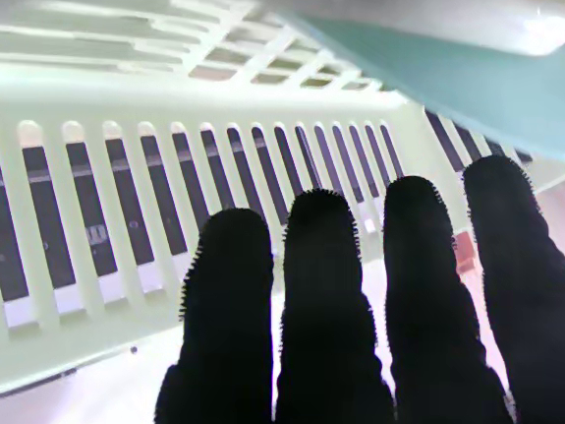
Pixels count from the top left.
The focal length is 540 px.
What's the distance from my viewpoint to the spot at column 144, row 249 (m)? 0.354 m
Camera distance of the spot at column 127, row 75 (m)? 0.361 m
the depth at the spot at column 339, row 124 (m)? 0.480 m
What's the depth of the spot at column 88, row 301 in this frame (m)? 0.322 m
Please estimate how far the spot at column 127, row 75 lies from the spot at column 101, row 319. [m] 0.146 m
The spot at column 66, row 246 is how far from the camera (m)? 0.331 m
